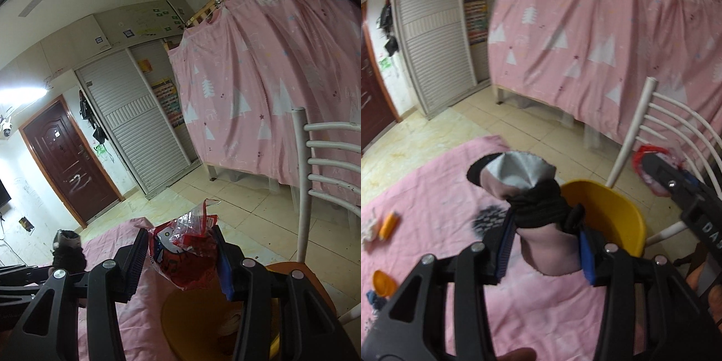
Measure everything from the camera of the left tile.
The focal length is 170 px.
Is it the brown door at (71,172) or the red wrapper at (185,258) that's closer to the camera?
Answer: The red wrapper.
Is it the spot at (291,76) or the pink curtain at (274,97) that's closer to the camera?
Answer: The spot at (291,76).
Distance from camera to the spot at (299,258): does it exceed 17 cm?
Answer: Yes.
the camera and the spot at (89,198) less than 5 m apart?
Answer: Yes.
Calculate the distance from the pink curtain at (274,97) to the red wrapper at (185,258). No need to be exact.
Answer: Roughly 110 cm.
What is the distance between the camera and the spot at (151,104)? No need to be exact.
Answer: Roughly 202 cm.
